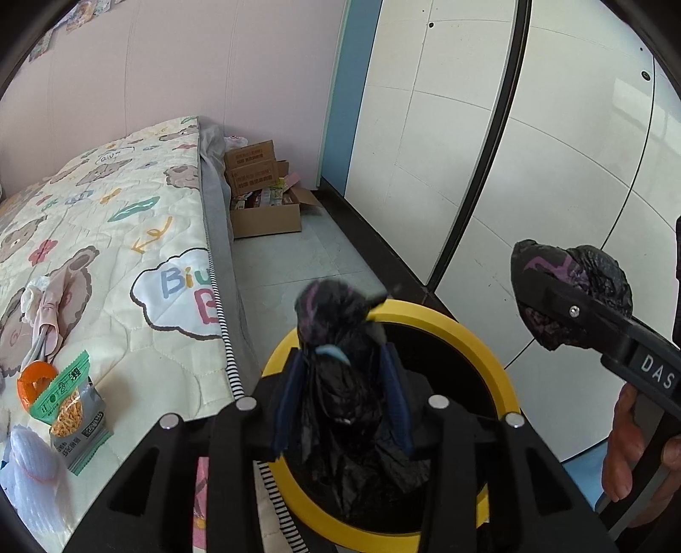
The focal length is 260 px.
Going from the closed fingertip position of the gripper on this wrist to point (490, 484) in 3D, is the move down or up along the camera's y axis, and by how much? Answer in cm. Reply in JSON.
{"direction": "down", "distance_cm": 2.7}

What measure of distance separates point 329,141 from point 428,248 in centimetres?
98.9

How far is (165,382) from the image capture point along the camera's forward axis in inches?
6.44

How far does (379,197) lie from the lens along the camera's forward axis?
41.94 inches

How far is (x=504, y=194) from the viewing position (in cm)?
54.6

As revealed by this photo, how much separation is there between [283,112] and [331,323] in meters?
1.563

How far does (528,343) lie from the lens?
0.549 metres

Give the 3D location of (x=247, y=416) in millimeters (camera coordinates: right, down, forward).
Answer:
(-28, 38, 69)

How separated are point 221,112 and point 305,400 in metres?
1.559

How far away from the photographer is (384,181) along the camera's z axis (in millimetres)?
1004

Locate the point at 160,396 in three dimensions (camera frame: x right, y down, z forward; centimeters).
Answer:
(-13.8, 8.2, 15.4)

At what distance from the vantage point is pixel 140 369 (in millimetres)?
163

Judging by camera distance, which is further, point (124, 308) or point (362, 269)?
point (362, 269)

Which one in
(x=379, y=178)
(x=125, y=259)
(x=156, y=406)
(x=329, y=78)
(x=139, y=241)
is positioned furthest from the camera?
(x=329, y=78)

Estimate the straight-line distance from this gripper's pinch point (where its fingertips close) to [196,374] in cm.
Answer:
12.9

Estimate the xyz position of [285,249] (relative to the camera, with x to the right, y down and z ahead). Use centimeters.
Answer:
(-27.2, -19.5, 126.8)

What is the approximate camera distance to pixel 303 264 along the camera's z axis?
3.957 ft

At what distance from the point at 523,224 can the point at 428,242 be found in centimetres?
37.1

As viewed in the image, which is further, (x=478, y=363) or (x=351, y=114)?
(x=351, y=114)

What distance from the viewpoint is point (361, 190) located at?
3.901 feet

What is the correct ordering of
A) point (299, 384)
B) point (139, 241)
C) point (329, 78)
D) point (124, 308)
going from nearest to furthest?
point (299, 384), point (124, 308), point (139, 241), point (329, 78)

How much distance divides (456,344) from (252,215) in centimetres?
121.0

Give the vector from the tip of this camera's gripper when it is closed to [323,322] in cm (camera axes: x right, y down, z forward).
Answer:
(-0.7, -2.0, -1.5)

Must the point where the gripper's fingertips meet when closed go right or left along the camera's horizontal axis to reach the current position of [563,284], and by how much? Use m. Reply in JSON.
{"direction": "right", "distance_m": 0.110}

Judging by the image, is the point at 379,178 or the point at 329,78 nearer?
the point at 379,178

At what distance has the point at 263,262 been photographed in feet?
3.847

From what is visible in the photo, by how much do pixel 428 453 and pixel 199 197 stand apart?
49.4 cm
